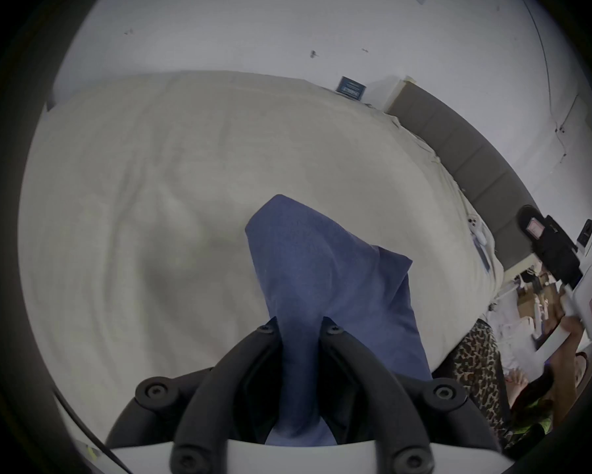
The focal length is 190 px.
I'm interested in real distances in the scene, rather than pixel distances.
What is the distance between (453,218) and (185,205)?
0.688 meters

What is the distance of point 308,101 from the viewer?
529 mm

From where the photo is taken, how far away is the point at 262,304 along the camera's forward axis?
18.0 centimetres

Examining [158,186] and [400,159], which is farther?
[400,159]

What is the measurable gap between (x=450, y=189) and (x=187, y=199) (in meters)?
0.844

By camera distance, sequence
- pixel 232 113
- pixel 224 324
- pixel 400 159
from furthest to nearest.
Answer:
pixel 400 159 → pixel 232 113 → pixel 224 324

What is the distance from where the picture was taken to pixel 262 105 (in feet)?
1.322

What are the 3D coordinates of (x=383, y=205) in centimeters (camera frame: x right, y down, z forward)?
(17.3, -6.2, 33.8)

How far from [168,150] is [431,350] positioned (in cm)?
53.5

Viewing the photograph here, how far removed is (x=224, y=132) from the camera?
29.1cm

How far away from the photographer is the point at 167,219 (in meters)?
0.185

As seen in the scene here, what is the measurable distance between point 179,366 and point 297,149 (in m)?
0.370

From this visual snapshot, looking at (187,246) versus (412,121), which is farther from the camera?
(412,121)

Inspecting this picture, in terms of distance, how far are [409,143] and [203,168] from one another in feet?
2.728

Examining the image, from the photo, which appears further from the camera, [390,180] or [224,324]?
[390,180]

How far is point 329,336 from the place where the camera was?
82 millimetres

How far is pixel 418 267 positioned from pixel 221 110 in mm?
518

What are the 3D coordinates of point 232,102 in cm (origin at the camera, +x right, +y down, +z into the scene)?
(-16.3, -33.5, 37.0)

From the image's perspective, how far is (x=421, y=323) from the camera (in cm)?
23.4

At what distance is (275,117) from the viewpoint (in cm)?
38.2

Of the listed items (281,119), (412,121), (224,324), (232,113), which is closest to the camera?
(224,324)

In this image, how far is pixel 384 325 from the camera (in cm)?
17.5

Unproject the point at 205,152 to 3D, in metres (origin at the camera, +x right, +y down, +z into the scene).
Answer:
(-0.144, -0.133, 0.253)
